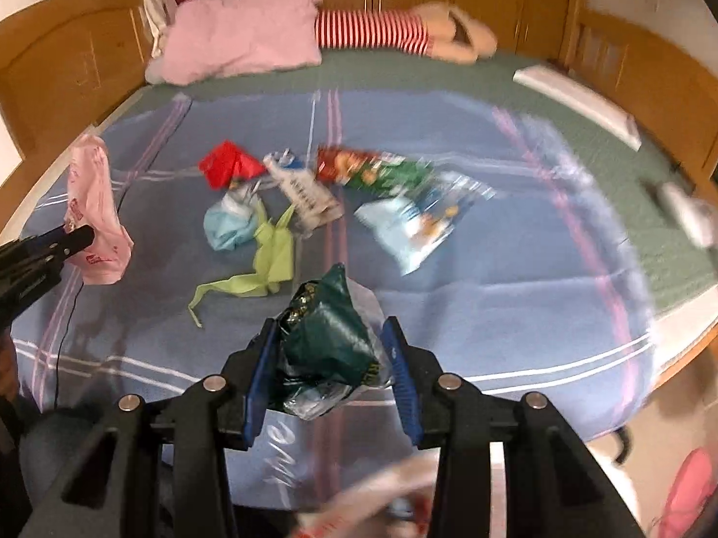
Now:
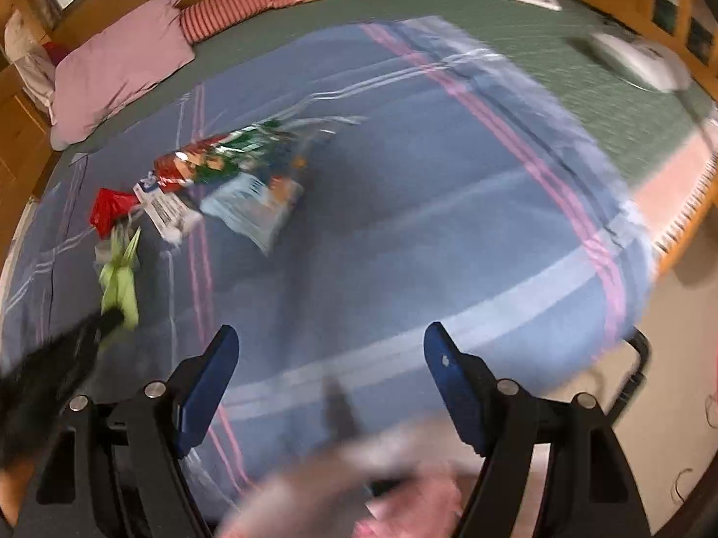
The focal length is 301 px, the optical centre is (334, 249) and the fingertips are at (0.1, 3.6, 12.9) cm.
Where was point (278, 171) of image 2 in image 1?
[431, 210]
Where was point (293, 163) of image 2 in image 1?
[445, 208]
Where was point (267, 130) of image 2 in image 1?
[423, 171]
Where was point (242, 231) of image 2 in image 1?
[393, 246]
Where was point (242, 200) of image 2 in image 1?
[399, 221]
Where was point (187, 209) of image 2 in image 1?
[335, 205]
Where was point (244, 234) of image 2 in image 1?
[392, 249]
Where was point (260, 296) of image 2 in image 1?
[397, 307]
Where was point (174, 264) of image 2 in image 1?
[303, 247]
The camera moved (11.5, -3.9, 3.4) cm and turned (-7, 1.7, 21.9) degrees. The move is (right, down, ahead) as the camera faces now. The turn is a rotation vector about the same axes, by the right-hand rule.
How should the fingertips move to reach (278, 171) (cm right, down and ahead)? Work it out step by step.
Same point in image 1: (431, 210)
Lens distortion: small
With the camera's turn undone = (431, 210) rotated by (7, -1.7, -21.9) degrees = (395, 140)
Parallax in x = 395 - 278 = 117 px
Pixels from centre = 395 - 334 = 61 px
Depth = (focal length · move right - pixels from centre · move ahead) / parallax = (301 · 11.5 - 61 · 3.4) / 117 = (3461.5 - 207.4) / 117 = 3254.1 / 117 = 27.8 cm
Right of the camera ≈ -5.4 cm
Down from the camera ≈ -7.5 cm
Offset = (right, down, depth) - fingertips = (-5.4, -7.5, 27.8) - (0.1, 3.6, 12.9) = (-5.5, -11.1, 14.9) cm
Between the fingers? no
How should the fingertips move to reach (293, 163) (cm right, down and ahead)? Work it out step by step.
Same point in image 1: (445, 208)
Lens distortion: small
With the camera's turn undone = (445, 208) rotated by (7, -1.7, -21.9) degrees = (408, 133)
Parallax in x = 408 - 293 = 115 px
Pixels from centre = 408 - 334 = 74 px
Depth = (focal length · move right - pixels from centre · move ahead) / parallax = (301 · 11.5 - 74 · 3.4) / 115 = (3461.5 - 251.6) / 115 = 3209.9 / 115 = 27.9 cm
Right of the camera ≈ -4.0 cm
Down from the camera ≈ -8.3 cm
Offset = (right, down, depth) - fingertips = (-4.0, -8.3, 27.9) - (0.1, 3.6, 12.9) = (-4.1, -11.9, 15.0) cm
Between the fingers? no
